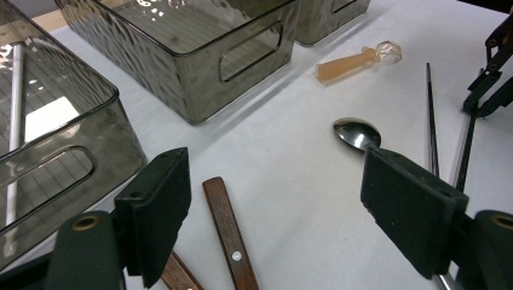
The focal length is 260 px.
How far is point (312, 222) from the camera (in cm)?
19.1
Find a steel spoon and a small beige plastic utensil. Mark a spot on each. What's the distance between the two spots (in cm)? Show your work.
Steel spoon: at (356, 134), depth: about 23.5 cm
Small beige plastic utensil: at (352, 63), depth: about 29.2 cm
Gap in the image plane: about 8.4 cm
Depth gap = 29.2 - 23.5 = 5.7 cm
Straight-line distance = sqrt(gap in the image plane^2 + depth gap^2) = sqrt(8.4^2 + 5.7^2) = 10.2 cm
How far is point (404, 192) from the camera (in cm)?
7.7
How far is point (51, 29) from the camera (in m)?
0.332
